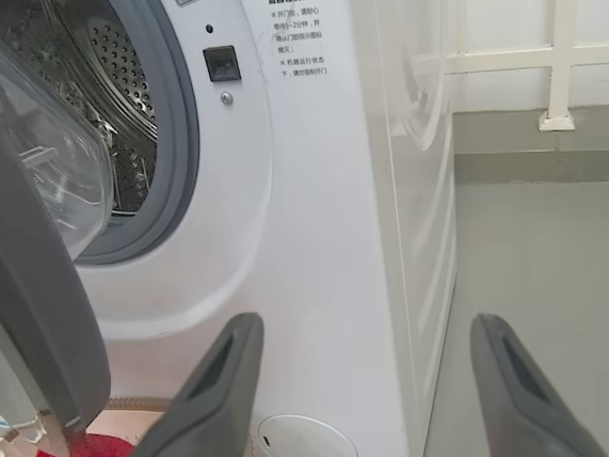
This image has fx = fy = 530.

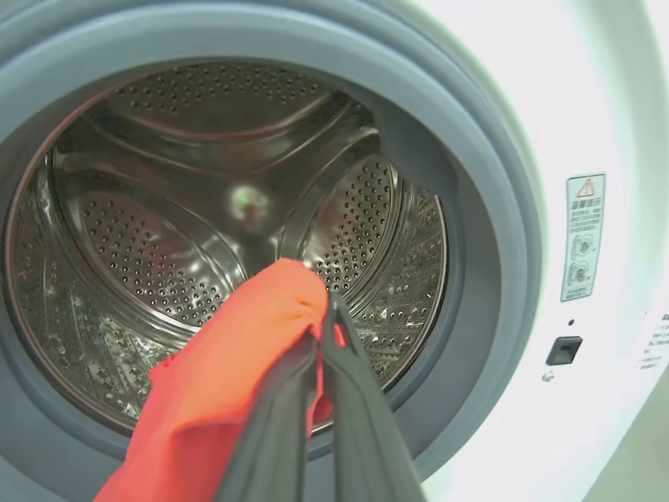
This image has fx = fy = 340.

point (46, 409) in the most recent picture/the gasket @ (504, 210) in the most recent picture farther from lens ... point (46, 409) in the most recent picture
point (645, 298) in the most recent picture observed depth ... 179 millimetres
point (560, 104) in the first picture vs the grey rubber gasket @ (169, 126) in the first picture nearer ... the grey rubber gasket @ (169, 126) in the first picture
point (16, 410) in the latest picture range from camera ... 174 millimetres
